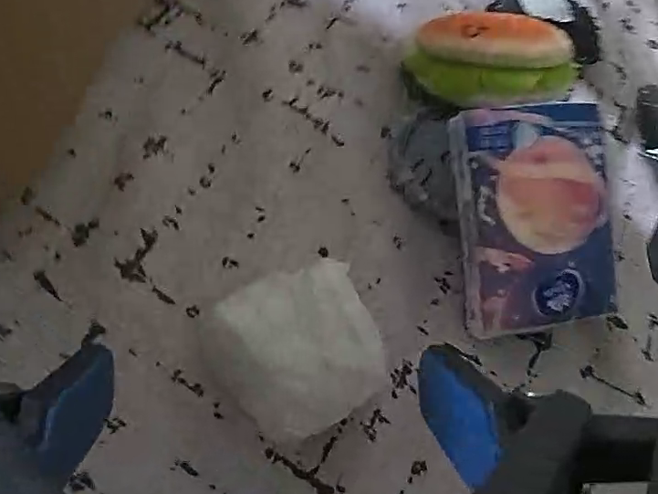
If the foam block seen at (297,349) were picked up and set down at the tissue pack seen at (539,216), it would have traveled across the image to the right.
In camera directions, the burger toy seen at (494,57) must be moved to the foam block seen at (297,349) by 6.5 cm left, 8.5 cm down and 3.5 cm back.
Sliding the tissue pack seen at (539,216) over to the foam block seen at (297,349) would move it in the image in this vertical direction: down.
